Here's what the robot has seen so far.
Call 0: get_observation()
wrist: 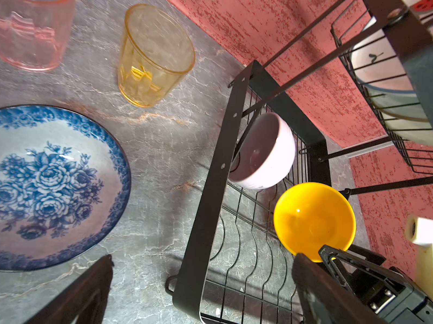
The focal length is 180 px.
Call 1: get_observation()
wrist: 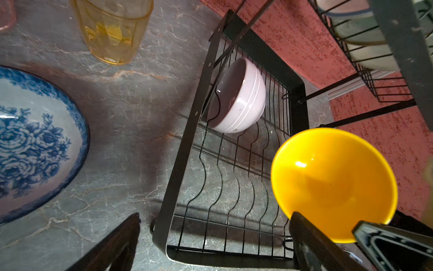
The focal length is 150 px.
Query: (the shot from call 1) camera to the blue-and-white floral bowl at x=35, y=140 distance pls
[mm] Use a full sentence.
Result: The range from the camera to the blue-and-white floral bowl at x=35, y=140 is 156 millimetres.
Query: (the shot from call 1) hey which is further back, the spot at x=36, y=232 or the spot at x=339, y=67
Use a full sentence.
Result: Of the spot at x=36, y=232 and the spot at x=339, y=67, the more remote from the camera is the spot at x=339, y=67.
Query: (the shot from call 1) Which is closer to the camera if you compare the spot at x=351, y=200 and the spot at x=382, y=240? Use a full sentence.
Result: Out of the spot at x=351, y=200 and the spot at x=382, y=240, closest to the camera is the spot at x=382, y=240.
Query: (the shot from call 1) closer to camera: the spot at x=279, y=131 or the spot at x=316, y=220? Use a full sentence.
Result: Between the spot at x=316, y=220 and the spot at x=279, y=131, the nearer to the camera turns out to be the spot at x=316, y=220.
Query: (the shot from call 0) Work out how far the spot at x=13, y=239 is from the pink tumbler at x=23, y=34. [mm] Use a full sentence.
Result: The real-world distance between the spot at x=13, y=239 and the pink tumbler at x=23, y=34 is approximately 160 millimetres.
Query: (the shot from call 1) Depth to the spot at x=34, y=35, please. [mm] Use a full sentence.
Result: The z-distance from the camera to the spot at x=34, y=35 is 186 millimetres.
